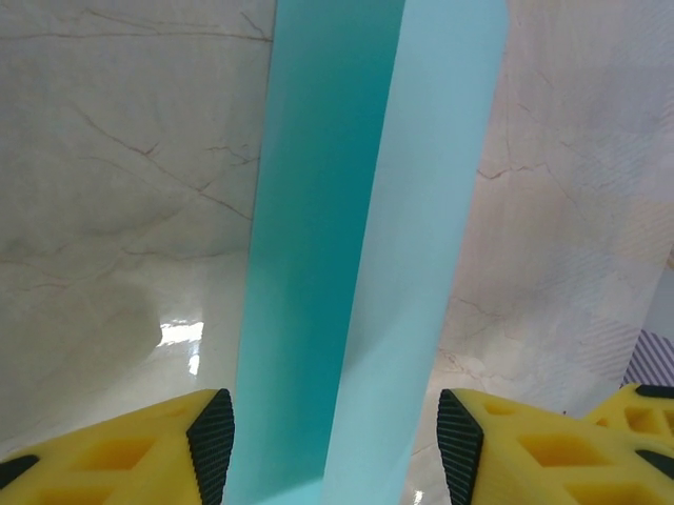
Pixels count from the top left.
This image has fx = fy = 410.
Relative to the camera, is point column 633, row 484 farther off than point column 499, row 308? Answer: Nope
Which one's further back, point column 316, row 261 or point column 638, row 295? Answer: Point column 638, row 295
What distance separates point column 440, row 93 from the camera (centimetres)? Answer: About 9.4 cm
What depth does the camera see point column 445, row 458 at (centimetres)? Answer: About 8.8 cm
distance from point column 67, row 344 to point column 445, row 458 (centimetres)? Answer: About 8.6 cm
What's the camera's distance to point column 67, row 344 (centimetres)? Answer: About 8.9 cm
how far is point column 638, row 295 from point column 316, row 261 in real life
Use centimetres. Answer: About 48.9 cm
